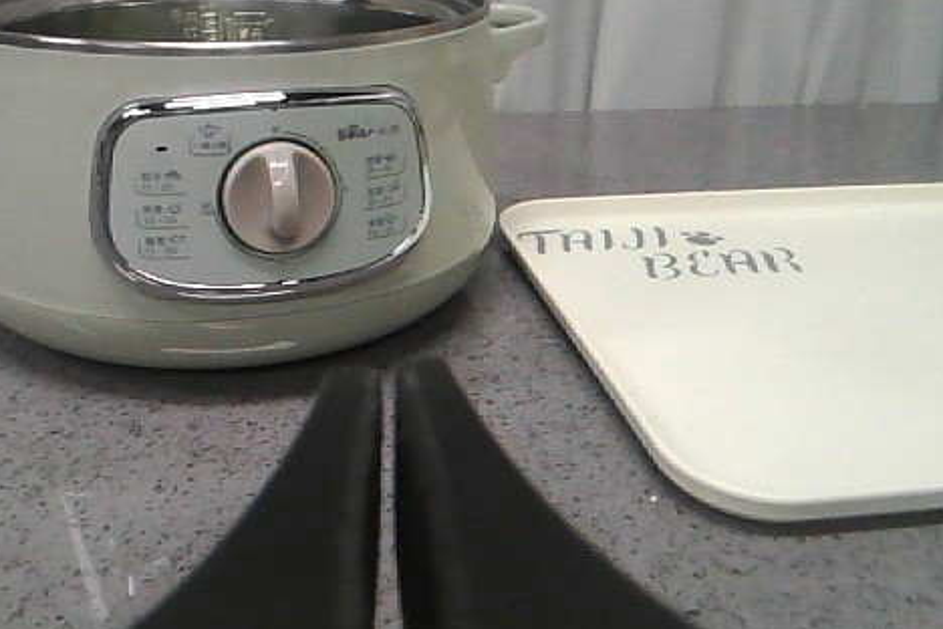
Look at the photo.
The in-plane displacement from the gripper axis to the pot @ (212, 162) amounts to 5.3 cm left and 4.7 cm down.
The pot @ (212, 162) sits 22.5 cm from the gripper's fingertips.
